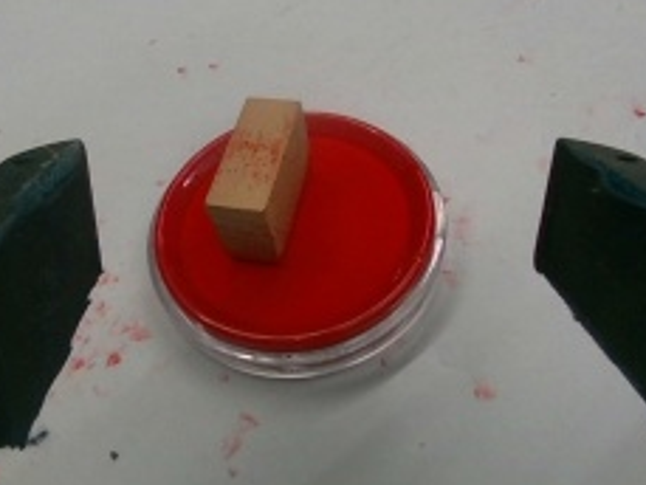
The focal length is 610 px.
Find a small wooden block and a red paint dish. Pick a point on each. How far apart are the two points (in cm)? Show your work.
Small wooden block: pixel (252, 195), depth: about 14.2 cm
Red paint dish: pixel (297, 317), depth: about 14.9 cm
Gap across the image: about 3.1 cm
Depth gap = 14.9 - 14.2 = 0.7 cm
Total distance = sqrt(gap across the image^2 + depth gap^2) = sqrt(3.1^2 + 0.7^2) = 3.2 cm
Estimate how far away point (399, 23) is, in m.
0.227
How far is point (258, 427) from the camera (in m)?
0.148
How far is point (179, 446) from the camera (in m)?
0.148
